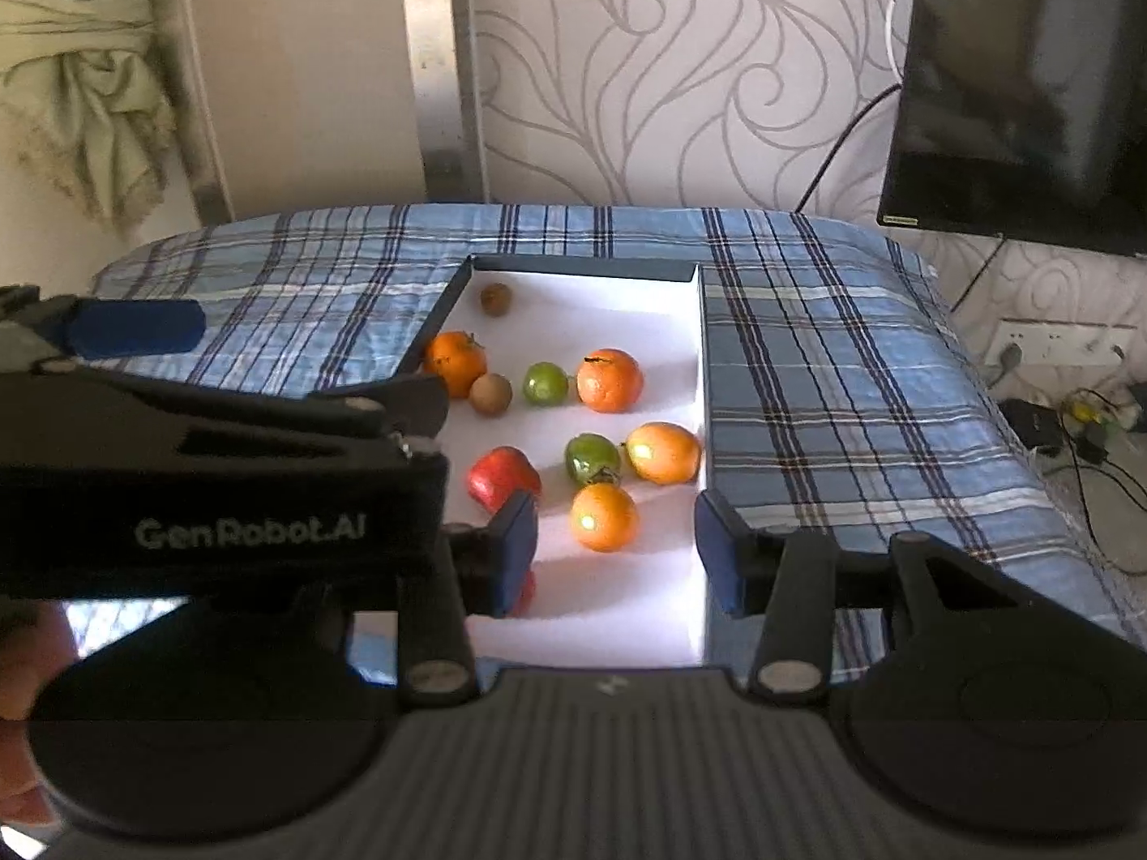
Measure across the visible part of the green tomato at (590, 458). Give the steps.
Physical size ≈ 2.8 cm
Opposite edges: (565, 463), (620, 454)
Size in the image = √((620 - 565)² + (463 - 454)²) = 56 px
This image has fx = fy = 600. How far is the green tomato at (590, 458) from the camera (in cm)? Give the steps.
Depth = focal length · physical size / size in the image = 600 · 2.8 / 56 = 30.0 cm
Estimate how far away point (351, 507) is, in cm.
7.7
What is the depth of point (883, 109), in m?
0.605
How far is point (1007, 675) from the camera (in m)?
0.048
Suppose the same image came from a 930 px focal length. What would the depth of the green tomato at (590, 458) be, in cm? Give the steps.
Depth = focal length · physical size / size in the image = 930 · 2.8 / 56 = 46.5 cm
